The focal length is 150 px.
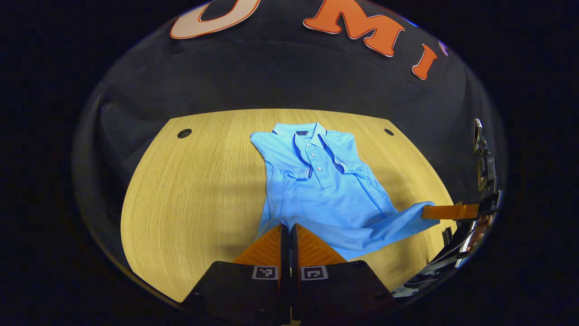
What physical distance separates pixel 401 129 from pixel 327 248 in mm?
880

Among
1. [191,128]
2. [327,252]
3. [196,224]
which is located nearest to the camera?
[327,252]

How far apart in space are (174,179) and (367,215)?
46.9 centimetres

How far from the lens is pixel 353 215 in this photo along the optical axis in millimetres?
270

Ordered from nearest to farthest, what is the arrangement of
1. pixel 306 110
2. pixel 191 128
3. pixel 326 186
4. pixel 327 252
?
pixel 327 252, pixel 326 186, pixel 191 128, pixel 306 110

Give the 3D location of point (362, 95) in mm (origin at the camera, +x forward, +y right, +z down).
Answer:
(504, 317, -354)

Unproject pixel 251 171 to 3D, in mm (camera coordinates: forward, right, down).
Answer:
(330, -89, 11)

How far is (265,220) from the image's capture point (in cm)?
25.1

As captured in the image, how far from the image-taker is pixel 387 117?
0.634 metres

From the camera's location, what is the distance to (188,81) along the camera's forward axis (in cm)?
30.9

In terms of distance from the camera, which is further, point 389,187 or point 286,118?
point 286,118

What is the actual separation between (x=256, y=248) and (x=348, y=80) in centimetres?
61.9

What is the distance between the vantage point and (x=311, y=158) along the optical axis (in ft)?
1.218

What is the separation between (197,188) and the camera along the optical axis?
0.909 ft

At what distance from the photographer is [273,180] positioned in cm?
30.9

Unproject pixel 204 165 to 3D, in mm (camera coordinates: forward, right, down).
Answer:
(326, -218, -6)

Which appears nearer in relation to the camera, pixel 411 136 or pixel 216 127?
pixel 216 127

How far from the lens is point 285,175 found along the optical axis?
319 millimetres

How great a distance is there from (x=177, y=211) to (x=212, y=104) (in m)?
0.428

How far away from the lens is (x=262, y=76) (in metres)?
0.382

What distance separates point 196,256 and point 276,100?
580 millimetres

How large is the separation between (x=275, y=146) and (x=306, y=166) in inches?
4.23

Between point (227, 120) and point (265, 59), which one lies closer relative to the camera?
point (265, 59)
